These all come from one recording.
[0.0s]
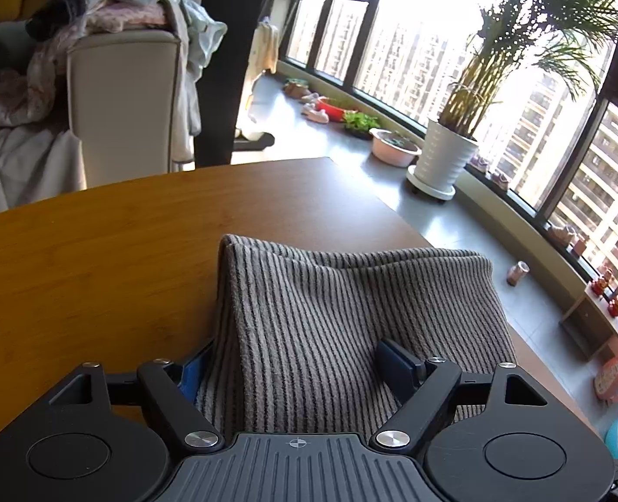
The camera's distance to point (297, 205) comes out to 35 centimetres.
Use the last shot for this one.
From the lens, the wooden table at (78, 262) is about 21 centimetres away.
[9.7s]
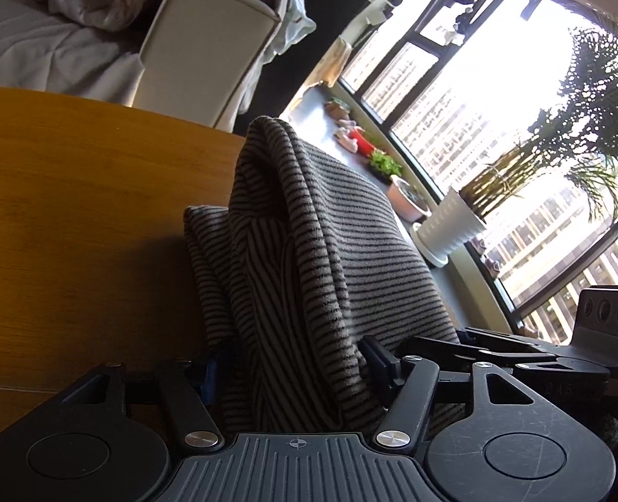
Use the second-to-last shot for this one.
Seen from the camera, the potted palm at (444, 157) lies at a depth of 162 centimetres.
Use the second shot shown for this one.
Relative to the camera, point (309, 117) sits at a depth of 247 centimetres.
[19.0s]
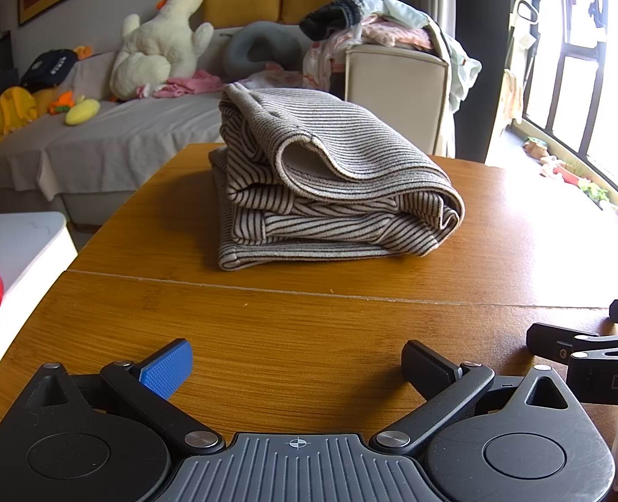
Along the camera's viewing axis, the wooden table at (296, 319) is 17 centimetres out.
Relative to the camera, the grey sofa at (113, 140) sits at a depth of 83 centimetres.
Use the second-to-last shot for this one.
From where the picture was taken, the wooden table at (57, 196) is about 16 centimetres away.
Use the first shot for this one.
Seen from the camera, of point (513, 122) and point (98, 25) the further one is point (513, 122).
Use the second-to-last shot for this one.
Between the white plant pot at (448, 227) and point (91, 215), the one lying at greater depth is the white plant pot at (448, 227).
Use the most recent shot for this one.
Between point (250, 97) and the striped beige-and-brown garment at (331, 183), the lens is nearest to the striped beige-and-brown garment at (331, 183).
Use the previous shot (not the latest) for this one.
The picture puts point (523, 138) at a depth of 150 centimetres.
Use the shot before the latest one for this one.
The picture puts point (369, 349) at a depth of 12 centimetres.
